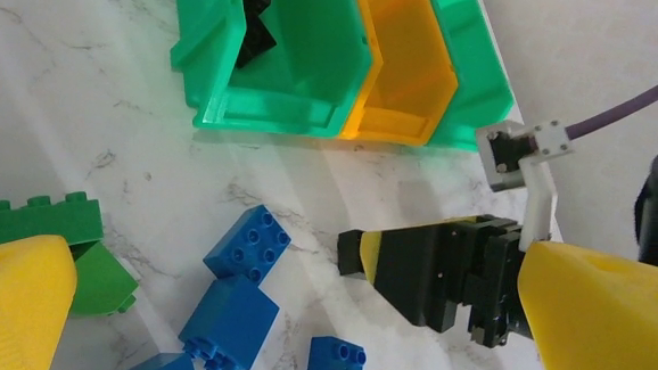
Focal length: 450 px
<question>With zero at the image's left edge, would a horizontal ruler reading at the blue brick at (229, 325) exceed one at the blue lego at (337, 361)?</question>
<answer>no</answer>
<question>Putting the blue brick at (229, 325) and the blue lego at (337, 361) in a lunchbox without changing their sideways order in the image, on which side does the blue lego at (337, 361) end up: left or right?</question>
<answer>right</answer>
